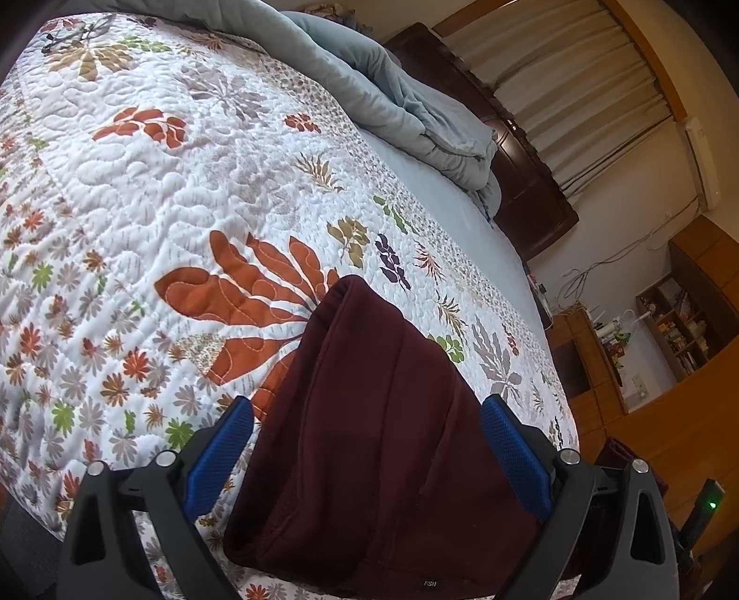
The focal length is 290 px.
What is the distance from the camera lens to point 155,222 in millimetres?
124

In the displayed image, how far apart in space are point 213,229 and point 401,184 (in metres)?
0.58

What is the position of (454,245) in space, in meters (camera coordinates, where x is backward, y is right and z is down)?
(-0.708, 0.218, -0.141)

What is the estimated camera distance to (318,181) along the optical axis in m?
0.34

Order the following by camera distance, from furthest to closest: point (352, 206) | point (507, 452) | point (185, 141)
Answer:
point (352, 206) > point (185, 141) > point (507, 452)

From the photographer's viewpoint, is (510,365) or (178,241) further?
(510,365)

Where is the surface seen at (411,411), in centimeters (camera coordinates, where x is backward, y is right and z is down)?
(-15.4, 2.4, 6.4)

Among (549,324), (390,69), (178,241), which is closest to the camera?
(178,241)

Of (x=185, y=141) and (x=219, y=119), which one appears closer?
(x=185, y=141)

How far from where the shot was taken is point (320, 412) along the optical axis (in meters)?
0.13

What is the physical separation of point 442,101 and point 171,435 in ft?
4.86

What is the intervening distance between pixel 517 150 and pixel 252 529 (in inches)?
85.88

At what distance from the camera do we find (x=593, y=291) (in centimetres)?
205.5

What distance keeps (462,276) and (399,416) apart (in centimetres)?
50.7

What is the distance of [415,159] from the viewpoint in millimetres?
977

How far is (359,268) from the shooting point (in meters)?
0.29

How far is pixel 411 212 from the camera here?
0.60m

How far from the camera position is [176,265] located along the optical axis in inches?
5.03

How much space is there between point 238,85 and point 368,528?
0.51 m

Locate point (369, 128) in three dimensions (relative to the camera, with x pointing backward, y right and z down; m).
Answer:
(-0.733, 0.001, -0.506)

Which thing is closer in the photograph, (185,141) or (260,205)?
(185,141)

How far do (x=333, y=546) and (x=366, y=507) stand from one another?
2.6 cm

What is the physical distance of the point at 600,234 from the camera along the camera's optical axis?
5.854 ft
